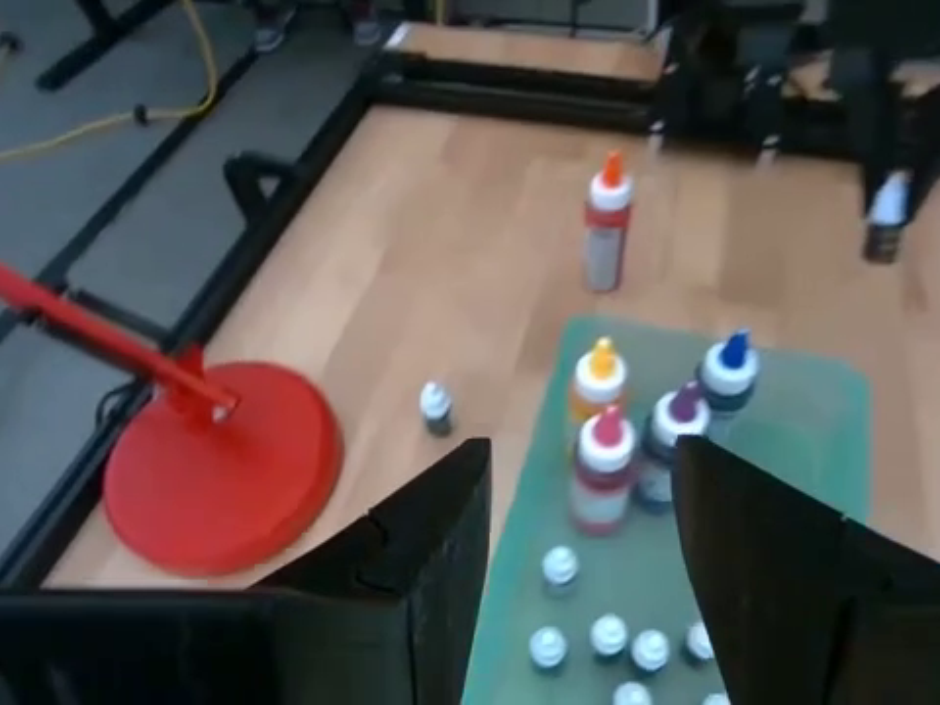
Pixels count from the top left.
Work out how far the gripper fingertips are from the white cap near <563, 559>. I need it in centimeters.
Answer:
I estimate 25.4cm.
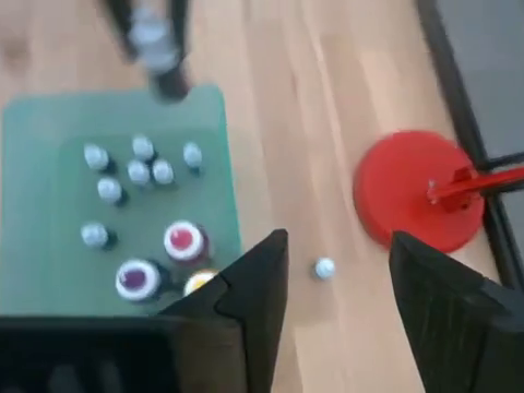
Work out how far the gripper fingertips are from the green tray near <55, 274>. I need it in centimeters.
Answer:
I estimate 33.9cm.
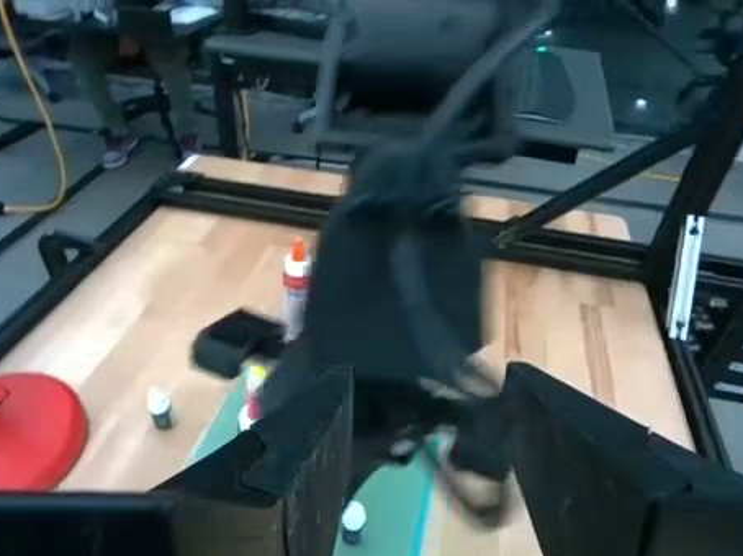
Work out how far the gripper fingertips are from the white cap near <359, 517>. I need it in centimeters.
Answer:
I estimate 33.4cm.
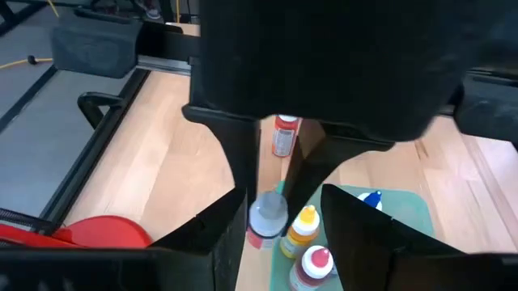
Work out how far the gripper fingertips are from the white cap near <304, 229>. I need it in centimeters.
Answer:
I estimate 16.9cm.
